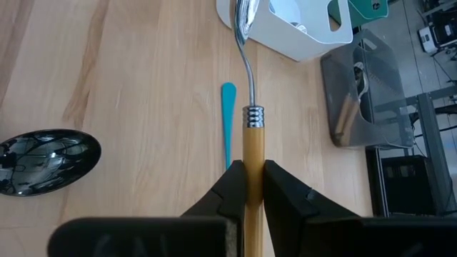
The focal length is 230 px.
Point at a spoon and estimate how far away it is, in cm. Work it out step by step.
Location: (48, 157)
Edges: (48, 130), (51, 190)
Span in the image = sqrt((51 - 48)^2 + (190 - 130)^2) = 60 px
Real span ≈ 3.9 cm
Distance from the camera = focal length * real span / span in the image = 230 * 3.9 / 60 = 14.9 cm
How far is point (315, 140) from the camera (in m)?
0.369
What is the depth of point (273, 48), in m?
0.339
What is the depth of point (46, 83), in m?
0.170
